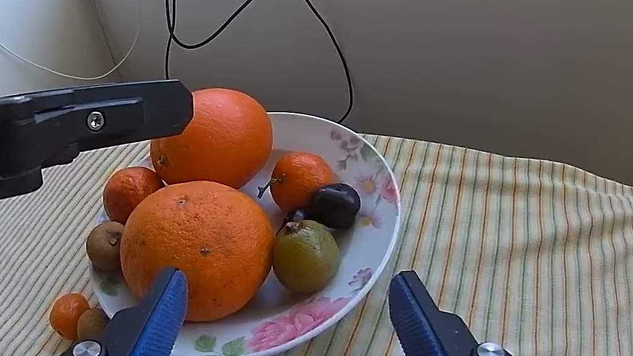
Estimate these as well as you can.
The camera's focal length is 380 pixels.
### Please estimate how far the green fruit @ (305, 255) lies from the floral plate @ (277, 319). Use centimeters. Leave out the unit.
3.2

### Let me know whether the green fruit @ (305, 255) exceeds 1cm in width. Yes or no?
yes

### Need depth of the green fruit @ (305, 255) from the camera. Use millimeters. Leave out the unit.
167

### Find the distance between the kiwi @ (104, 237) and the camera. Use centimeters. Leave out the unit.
17.9

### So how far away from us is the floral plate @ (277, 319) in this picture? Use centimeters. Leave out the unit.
16.4

